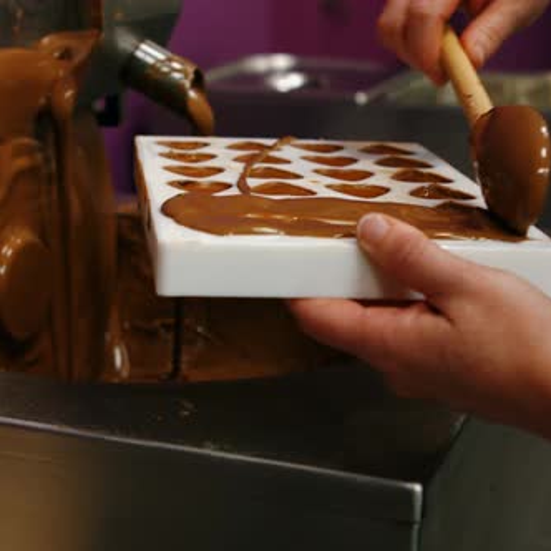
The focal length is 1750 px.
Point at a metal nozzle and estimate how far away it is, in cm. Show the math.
Location: (170, 82)
Edges: (131, 52), (211, 118)
Size in the image = sqrt((211 - 131)**2 + (118 - 52)**2) = 104 px
Real size ~ 6.8 cm
Distance from the camera = focal length * real size / size in the image = 1750 * 6.8 / 104 = 114.4 cm
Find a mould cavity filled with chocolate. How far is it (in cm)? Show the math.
Location: (199, 186)
Edges: (170, 183), (231, 186)
Size in the image = sqrt((231 - 170)**2 + (186 - 183)**2) = 61 px
Real size ~ 3.3 cm
Distance from the camera = focal length * real size / size in the image = 1750 * 3.3 / 61 = 94.7 cm
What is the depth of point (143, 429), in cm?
85.5
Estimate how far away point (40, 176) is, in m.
1.08
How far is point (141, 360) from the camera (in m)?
1.22
